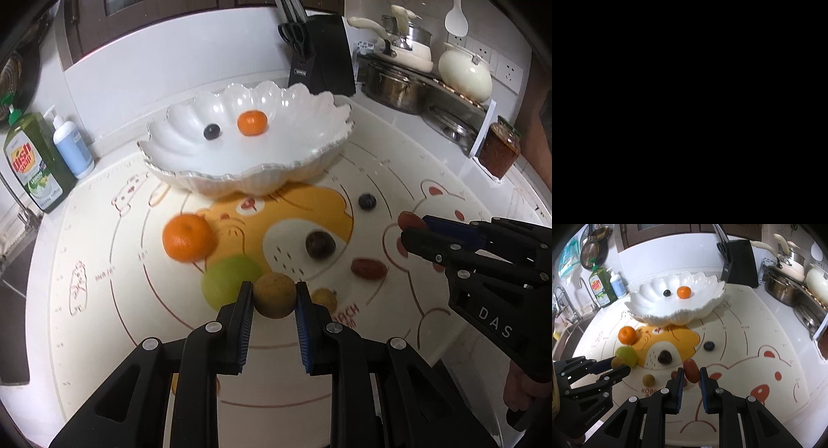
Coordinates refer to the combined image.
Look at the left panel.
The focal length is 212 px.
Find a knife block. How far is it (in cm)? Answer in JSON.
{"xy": [321, 58], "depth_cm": 33.3}
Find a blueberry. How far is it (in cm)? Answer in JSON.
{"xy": [366, 202], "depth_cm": 21.4}
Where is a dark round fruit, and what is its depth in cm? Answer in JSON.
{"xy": [320, 245], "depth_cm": 17.6}
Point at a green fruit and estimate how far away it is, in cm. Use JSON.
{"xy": [228, 279], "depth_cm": 13.8}
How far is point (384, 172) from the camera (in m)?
0.26
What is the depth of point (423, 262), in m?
0.18
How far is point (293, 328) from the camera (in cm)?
15.6
